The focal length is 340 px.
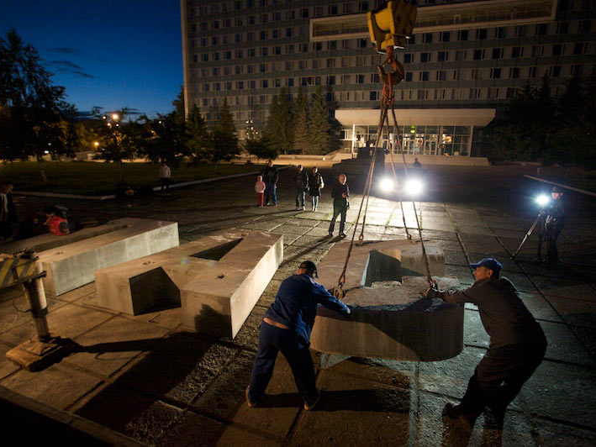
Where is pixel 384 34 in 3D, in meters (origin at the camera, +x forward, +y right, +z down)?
(4.51, 1.17, -2.54)

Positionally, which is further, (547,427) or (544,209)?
(544,209)

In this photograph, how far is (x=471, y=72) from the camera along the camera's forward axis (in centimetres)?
5456

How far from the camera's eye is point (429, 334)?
13.0 ft

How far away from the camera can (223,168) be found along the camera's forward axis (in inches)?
1389

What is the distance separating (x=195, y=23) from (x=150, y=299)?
82.4 m

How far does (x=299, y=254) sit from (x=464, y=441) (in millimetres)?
5836

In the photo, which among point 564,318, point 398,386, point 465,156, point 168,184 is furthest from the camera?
point 465,156

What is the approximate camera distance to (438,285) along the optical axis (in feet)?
16.7

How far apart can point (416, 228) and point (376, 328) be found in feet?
26.3

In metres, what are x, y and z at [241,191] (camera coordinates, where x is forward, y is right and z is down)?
(19.76, -3.31, -1.91)

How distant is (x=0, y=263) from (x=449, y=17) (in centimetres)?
6701

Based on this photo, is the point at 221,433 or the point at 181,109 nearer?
the point at 221,433

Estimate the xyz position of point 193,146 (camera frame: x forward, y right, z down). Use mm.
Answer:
(33116, -10260, -7577)

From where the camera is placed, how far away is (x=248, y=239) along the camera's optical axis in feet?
25.0

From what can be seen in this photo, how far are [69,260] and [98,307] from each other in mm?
1358

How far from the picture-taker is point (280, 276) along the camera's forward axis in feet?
23.7

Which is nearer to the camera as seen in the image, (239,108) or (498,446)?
(498,446)

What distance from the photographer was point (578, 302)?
609 cm

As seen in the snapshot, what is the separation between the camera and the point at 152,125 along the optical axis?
19.8 metres

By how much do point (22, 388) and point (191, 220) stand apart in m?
8.73

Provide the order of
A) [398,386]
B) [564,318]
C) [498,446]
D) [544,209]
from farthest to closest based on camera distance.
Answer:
[544,209]
[564,318]
[398,386]
[498,446]

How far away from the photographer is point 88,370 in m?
4.14
